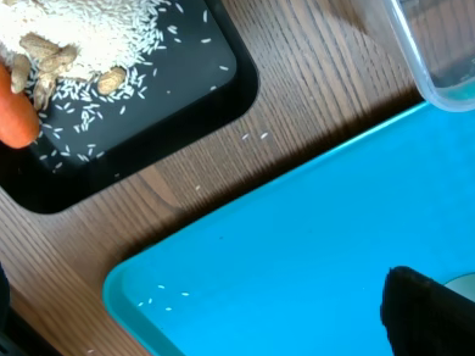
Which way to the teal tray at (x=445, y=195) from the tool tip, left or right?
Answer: right
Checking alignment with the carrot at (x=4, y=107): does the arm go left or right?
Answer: left
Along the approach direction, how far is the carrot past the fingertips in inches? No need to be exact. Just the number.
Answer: 7
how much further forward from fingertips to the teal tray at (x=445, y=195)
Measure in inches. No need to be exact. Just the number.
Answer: 7
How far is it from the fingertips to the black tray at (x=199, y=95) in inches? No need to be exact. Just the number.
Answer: 8
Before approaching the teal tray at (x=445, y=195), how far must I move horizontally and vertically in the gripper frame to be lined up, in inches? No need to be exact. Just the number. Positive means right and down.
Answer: [8, 4]
